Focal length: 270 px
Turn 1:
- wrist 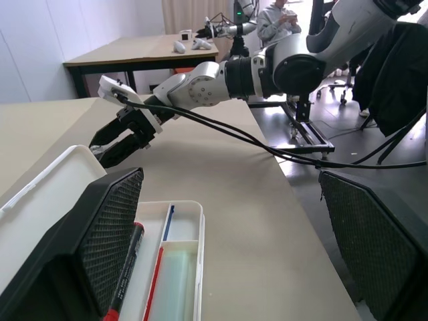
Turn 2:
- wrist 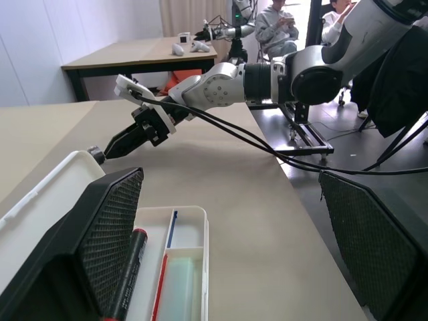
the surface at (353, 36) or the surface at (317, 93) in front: The surface at (353, 36).
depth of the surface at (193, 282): 22.4 centimeters.
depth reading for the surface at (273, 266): 24.0 centimeters.
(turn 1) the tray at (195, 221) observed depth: 28.9 centimeters.
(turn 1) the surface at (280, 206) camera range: 31.1 centimeters.
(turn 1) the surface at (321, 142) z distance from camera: 153.1 centimeters.
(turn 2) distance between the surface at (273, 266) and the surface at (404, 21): 29.6 centimeters.
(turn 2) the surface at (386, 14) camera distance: 28.2 centimeters.
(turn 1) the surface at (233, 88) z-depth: 39.1 centimeters.
